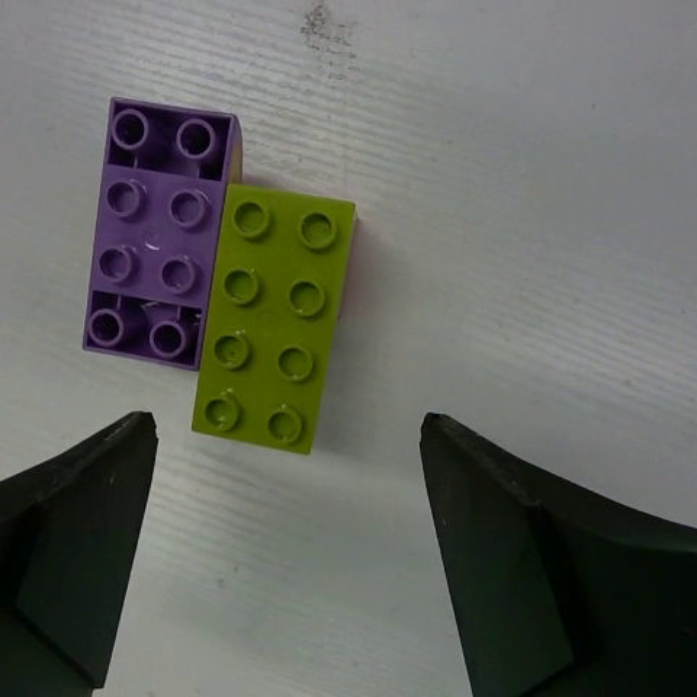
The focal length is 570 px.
[request] If the gripper were moved to the right, would it end up farther from the purple brick at (172, 160)?
[reply] yes
[request] Toward which side of the frame must the lime green brick at (285, 243) be moved to get to the purple brick at (172, 160)? Say left or right.
[reply] left
[request] After a forward step of 4 inches, would the gripper's fingertips sit beyond the purple brick at (172, 160)?
[reply] yes
